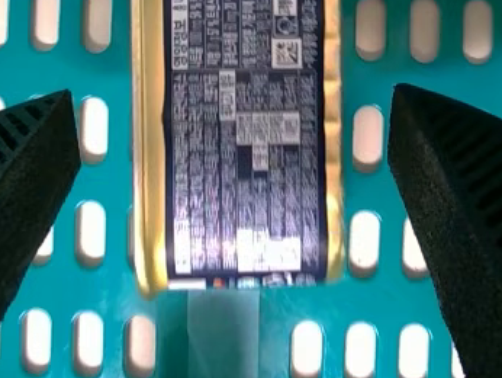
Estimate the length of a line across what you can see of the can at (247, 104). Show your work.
True size ≈ 5.6 cm
Opposite edges: (133, 105), (340, 104)
Size in the image = √((340 − 133)² + (105 − 104)²) = 207 px
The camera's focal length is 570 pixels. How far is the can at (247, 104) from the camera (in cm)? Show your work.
Distance from the camera = focal length × true size / size in the image = 570 × 5.6 / 207 = 15.4 cm
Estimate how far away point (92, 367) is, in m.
0.20
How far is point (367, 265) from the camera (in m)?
0.20
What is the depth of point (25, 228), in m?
0.11
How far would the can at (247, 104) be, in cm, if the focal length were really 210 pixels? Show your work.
Distance from the camera = focal length × true size / size in the image = 210 × 5.6 / 207 = 5.7 cm
